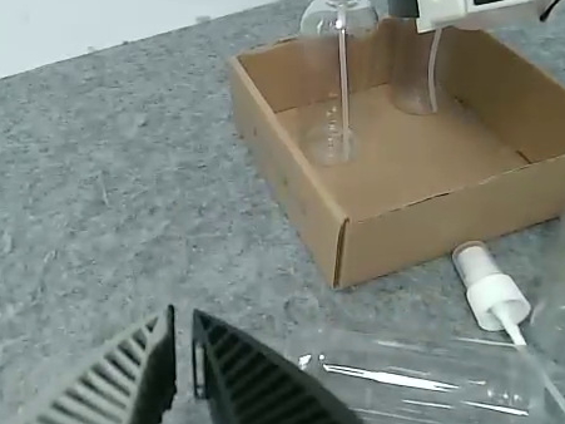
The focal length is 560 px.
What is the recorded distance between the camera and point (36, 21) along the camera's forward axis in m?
0.451

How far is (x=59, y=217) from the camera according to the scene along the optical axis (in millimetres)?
329

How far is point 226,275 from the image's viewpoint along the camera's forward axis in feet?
1.000

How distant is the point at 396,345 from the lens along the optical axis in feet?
0.926

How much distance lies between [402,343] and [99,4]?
368 millimetres

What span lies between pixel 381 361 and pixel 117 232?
16.2cm

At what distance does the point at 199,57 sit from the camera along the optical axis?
454mm

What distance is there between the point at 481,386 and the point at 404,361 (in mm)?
36

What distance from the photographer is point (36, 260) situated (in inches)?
12.13

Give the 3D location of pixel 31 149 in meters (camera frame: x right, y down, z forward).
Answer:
(-0.171, -0.042, 0.375)

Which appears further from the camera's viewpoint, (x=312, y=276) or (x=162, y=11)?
(x=162, y=11)

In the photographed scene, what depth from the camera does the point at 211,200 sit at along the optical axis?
0.337 meters

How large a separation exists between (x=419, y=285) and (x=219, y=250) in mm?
109

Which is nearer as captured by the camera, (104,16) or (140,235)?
(140,235)

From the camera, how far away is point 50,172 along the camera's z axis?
35.8 centimetres

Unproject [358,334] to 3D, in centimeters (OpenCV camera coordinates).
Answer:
(3.8, 6.1, 28.5)

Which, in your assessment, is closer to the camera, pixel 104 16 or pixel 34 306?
pixel 34 306

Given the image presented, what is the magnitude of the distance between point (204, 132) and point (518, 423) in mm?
252

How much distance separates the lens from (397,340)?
0.284 m

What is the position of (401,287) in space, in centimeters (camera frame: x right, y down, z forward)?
(6.3, 4.0, 30.4)

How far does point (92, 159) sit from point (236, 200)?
0.105 meters
